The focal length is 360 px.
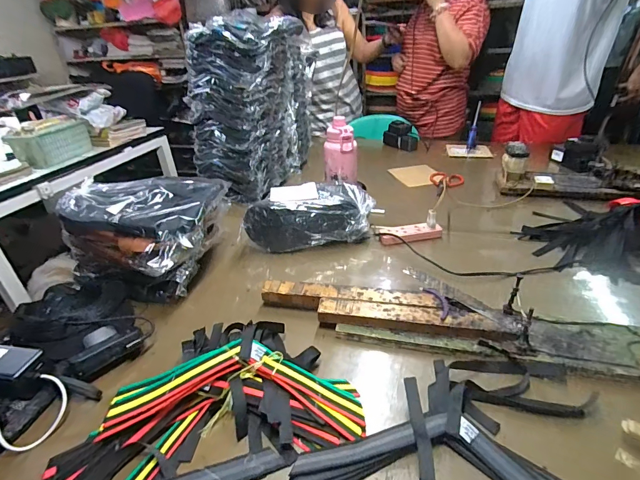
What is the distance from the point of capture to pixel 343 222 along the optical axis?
2.698 ft

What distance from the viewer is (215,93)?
1.042 meters

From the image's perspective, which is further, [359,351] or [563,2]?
[563,2]

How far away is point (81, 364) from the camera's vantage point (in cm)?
54.4

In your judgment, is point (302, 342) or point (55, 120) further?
point (55, 120)

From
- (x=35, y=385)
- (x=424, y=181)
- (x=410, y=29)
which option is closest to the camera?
(x=35, y=385)

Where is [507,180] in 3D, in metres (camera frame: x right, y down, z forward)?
(0.584, -0.186, 1.121)

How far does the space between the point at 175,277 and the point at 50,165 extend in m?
1.159

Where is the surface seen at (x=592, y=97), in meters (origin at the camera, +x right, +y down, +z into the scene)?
(1.033, -0.540, 1.365)

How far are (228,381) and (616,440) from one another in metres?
0.501

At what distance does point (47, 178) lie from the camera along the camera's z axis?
1.382 metres

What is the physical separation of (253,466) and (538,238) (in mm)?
767

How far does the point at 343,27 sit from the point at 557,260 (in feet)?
4.917

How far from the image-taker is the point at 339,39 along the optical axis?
1.672m

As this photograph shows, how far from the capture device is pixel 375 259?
0.862 metres

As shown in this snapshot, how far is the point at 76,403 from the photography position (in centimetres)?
52.9

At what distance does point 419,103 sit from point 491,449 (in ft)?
5.064

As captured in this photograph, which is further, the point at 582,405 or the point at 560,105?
the point at 560,105

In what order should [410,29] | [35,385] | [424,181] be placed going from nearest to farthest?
1. [35,385]
2. [424,181]
3. [410,29]

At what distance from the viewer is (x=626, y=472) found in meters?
0.420

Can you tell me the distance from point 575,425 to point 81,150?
1838 mm

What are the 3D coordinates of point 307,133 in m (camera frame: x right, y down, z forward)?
(-0.049, -0.411, 1.386)

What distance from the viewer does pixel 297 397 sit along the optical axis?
48.7 centimetres
